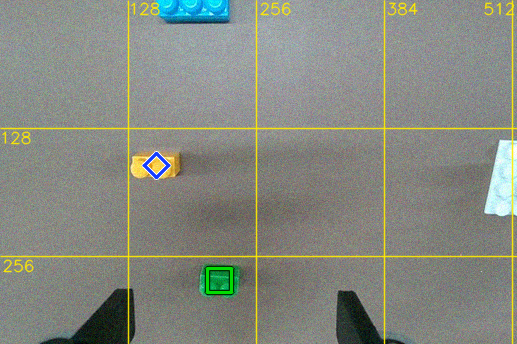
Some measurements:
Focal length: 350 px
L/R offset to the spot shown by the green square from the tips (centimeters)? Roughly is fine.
Left: 5cm

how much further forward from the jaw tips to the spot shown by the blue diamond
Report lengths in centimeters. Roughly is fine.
Approximately 33cm

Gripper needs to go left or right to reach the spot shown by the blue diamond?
Left

